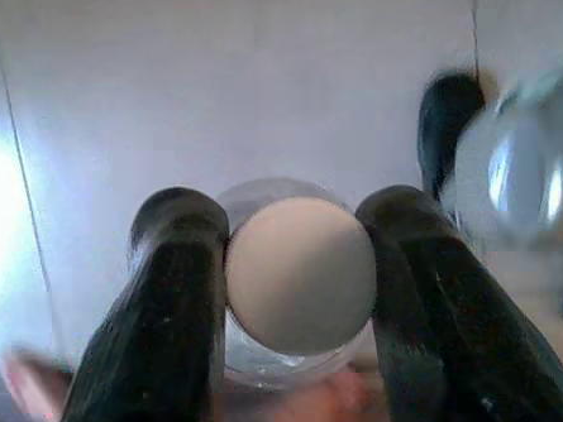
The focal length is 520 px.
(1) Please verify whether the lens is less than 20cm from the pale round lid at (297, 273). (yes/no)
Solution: Yes
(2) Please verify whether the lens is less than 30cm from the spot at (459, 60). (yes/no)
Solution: No
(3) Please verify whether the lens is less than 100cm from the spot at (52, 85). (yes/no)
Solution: Yes
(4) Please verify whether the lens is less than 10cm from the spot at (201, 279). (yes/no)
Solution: Yes
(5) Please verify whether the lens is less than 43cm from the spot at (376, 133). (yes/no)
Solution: No
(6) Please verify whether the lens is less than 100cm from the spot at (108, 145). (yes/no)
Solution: Yes
